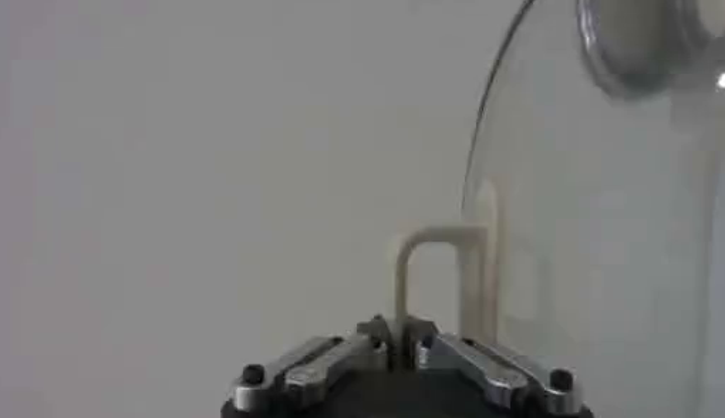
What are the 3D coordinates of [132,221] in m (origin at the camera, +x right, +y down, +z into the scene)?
(-0.302, 0.016, 0.620)

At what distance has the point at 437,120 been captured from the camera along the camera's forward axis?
0.547 meters

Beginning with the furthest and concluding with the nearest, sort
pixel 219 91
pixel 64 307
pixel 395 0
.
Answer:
pixel 64 307
pixel 219 91
pixel 395 0

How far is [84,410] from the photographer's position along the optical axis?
653 millimetres

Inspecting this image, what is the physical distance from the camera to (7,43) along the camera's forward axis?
0.618 m

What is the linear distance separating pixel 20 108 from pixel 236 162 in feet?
1.008

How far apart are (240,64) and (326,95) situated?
0.374 feet

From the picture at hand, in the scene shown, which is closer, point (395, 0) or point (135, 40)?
point (395, 0)

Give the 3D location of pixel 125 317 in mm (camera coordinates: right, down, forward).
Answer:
(-319, 147, 635)

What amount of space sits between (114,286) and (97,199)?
118 mm

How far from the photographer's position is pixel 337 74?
0.557 m

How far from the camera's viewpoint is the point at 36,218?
2.095 feet

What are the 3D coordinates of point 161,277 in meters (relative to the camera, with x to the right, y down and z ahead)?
(-0.265, 0.091, 0.621)

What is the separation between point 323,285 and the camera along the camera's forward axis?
0.585 meters

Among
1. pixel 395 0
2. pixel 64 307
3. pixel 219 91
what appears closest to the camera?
pixel 395 0

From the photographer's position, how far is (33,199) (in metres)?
0.636

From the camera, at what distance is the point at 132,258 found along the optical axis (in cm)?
62.5

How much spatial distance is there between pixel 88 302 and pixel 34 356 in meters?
0.115

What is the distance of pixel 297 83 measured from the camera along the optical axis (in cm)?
56.7

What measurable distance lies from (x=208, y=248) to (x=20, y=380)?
0.341m

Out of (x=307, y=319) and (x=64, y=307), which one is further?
(x=64, y=307)

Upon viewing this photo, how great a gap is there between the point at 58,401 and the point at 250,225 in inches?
15.01
